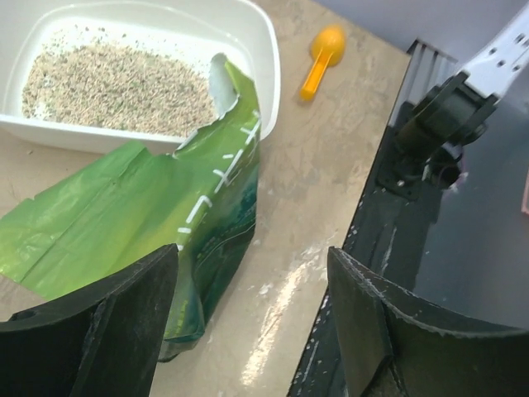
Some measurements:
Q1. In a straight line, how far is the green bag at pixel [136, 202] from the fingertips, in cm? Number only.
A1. 11.3

